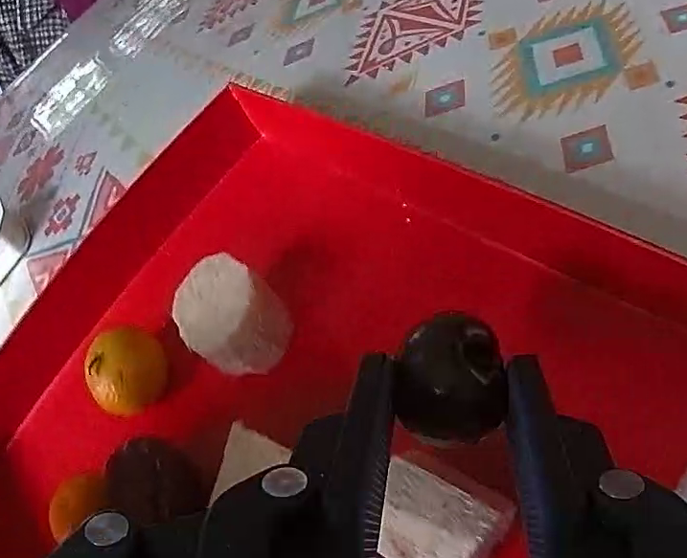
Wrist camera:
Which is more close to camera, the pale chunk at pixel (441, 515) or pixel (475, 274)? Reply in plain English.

Out of the pale chunk at pixel (441, 515) and pixel (475, 274), closest to the camera is the pale chunk at pixel (441, 515).

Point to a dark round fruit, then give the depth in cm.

(455, 386), 11.5 cm

